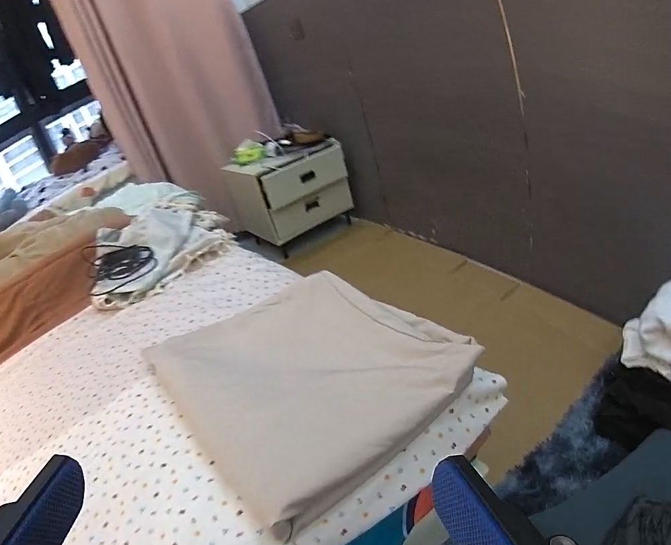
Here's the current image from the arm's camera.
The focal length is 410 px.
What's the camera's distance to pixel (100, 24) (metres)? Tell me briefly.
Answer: I'd estimate 1.56 m.
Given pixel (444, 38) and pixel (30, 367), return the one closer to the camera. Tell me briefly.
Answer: Pixel (30, 367) is nearer the lens.
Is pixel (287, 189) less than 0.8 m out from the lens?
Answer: No.
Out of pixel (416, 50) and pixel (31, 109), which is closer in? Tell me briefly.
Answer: Pixel (416, 50) is the nearer one.
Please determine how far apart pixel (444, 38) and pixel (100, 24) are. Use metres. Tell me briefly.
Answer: Around 1.54 m.
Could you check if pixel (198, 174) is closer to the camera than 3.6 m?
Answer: Yes.
